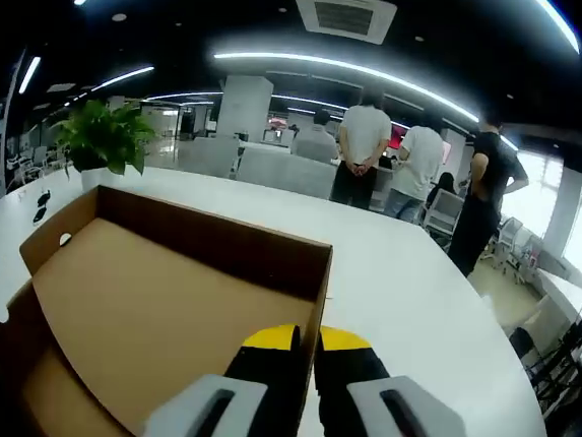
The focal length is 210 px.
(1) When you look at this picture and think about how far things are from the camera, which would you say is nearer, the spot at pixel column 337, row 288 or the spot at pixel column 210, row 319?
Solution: spot at pixel column 210, row 319
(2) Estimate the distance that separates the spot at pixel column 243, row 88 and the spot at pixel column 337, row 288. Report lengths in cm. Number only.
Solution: 538.2
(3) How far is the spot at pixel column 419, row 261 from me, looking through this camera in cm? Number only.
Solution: 53.3
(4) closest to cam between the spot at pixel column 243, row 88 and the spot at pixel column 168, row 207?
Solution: spot at pixel column 168, row 207
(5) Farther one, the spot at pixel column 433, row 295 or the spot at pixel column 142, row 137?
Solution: spot at pixel column 142, row 137
